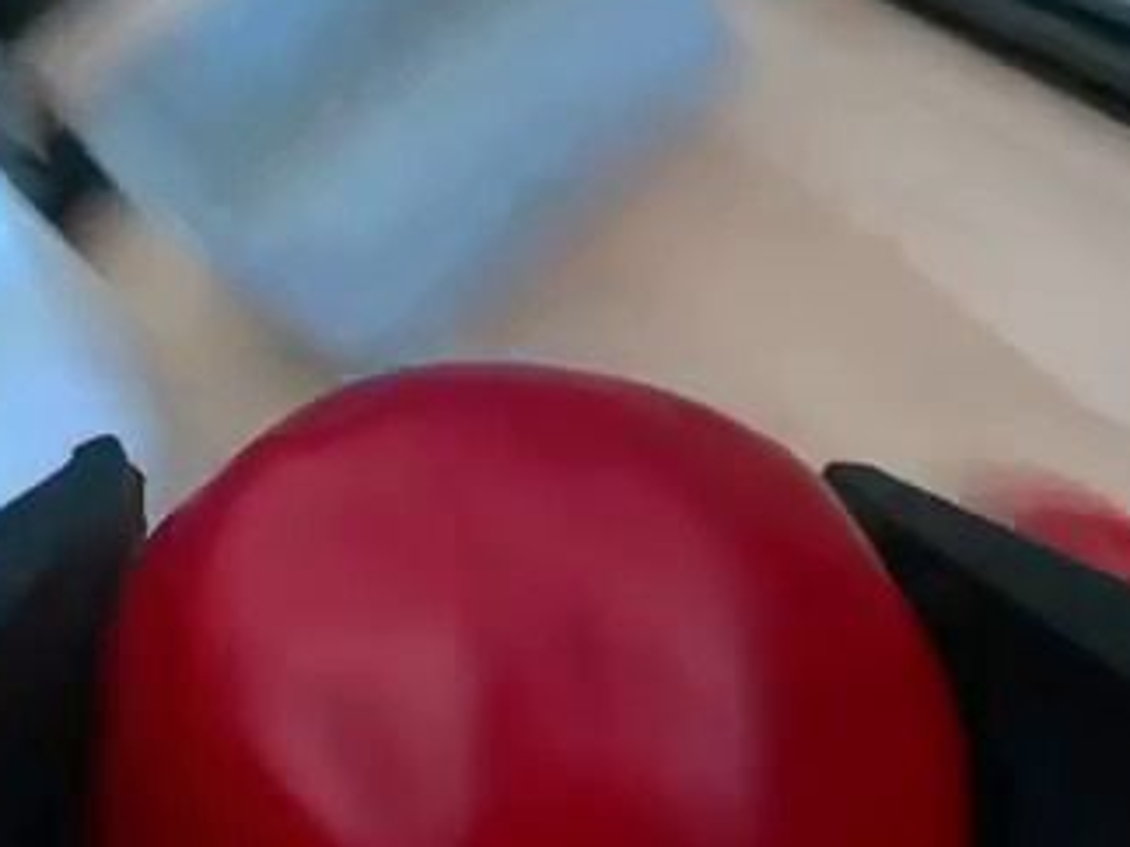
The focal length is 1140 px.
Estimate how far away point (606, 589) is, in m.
0.070
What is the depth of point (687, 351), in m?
0.322
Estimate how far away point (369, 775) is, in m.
0.065
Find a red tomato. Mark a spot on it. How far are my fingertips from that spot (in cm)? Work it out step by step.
Where the fingertips would meet: pixel (516, 501), depth: about 10.9 cm
Red tomato: pixel (526, 694), depth: about 6.7 cm
Forward = object depth - fingertip depth = 6.7 - 10.9 = -4.2 cm
Right of the fingertips: about -0.3 cm
Down from the fingertips: about 0.4 cm
Straight-line distance = sqrt(forward^2 + right^2 + down^2) = sqrt((-4.2)^2 + (-0.3)^2 + 0.4^2) = 4.2 cm
